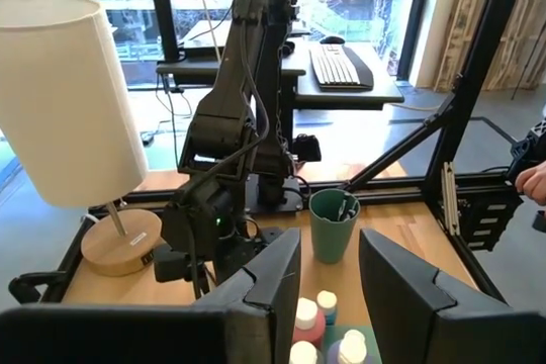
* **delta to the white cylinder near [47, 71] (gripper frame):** 28.2 centimetres to the left / 5.2 centimetres up / 27.3 centimetres forward
